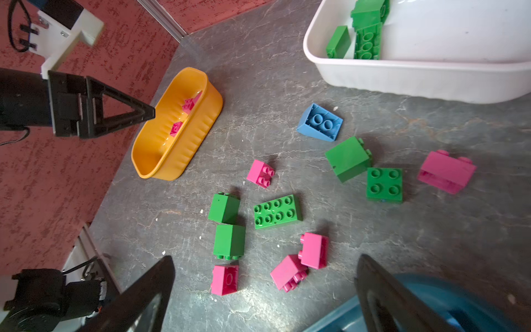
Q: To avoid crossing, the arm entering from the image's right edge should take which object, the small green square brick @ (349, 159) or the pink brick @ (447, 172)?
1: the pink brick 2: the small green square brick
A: 1
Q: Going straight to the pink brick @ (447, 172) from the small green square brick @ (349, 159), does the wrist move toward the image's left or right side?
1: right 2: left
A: 1
